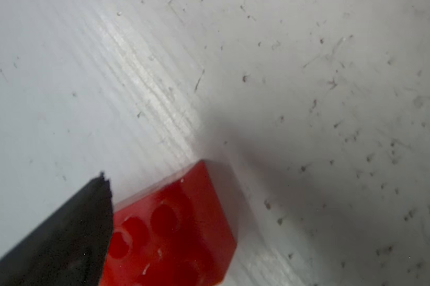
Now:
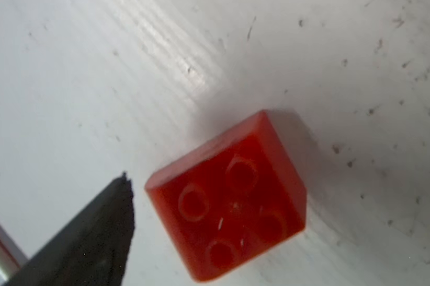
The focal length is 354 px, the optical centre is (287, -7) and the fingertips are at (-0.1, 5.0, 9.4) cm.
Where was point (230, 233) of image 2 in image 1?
[148, 280]
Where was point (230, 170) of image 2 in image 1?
[162, 216]
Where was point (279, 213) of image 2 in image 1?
[198, 265]
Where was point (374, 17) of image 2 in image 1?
[310, 78]
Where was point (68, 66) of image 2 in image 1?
[30, 103]
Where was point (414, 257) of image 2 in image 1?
out of view
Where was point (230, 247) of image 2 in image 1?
out of view
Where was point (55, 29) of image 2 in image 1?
[24, 67]
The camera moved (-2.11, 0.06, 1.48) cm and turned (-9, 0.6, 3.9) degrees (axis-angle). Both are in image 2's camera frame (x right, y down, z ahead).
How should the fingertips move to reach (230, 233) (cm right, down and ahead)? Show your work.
In image 1: (148, 280)
Lens distortion: small
Corrected for the turn = (148, 280) rotated by (9, -0.6, -3.9) degrees = (175, 206)
Parallax in x = 175 - 230 = -55 px
Pixels from centre = 175 - 287 = -112 px
Depth = (focal length * move right - pixels from centre * move ahead) / parallax = (354 * (-2.11) - (-112) * 1.48) / (-55) = (-746.94 - (-165.76)) / (-55) = -581.18 / (-55) = 10.6 cm
Right of the camera ~ -1.7 cm
Down from the camera ~ 6.8 cm
From the fingertips = (right, down, depth) - fingertips = (-1.7, 6.8, 10.6) - (-0.1, 5.0, 9.4) = (-1.6, 1.8, 1.2) cm
Between the fingers? no
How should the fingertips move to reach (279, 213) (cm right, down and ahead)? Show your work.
In image 1: (198, 265)
Lens distortion: small
Corrected for the turn = (198, 265) rotated by (9, -0.6, -3.9) degrees = (218, 191)
Parallax in x = 218 - 279 = -61 px
Pixels from centre = 218 - 287 = -69 px
Depth = (focal length * move right - pixels from centre * move ahead) / parallax = (354 * (-2.11) - (-69) * 1.48) / (-61) = (-746.94 - (-102.12)) / (-61) = -644.82 / (-61) = 10.6 cm
Right of the camera ~ -0.2 cm
Down from the camera ~ 6.2 cm
From the fingertips = (right, down, depth) - fingertips = (-0.2, 6.2, 10.6) - (-0.1, 5.0, 9.4) = (-0.1, 1.2, 1.2) cm
Between the fingers? maybe
